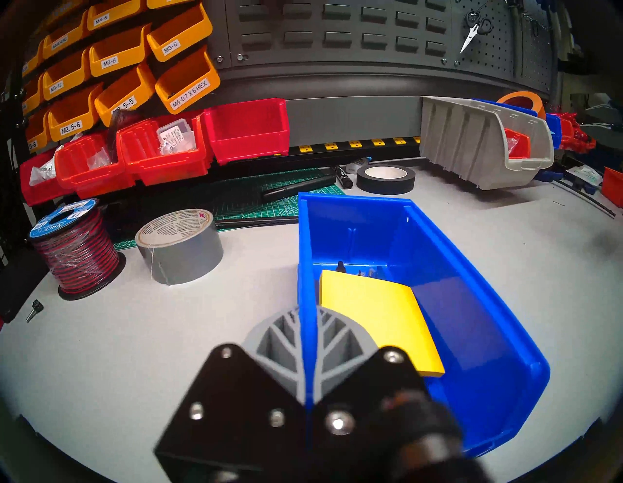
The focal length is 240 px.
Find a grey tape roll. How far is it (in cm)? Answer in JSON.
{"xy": [180, 247], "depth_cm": 22.7}
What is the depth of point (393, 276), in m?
0.227
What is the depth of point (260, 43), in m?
0.356
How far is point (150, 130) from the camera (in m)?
0.306
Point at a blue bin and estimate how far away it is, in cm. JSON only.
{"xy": [494, 381], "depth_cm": 10.2}
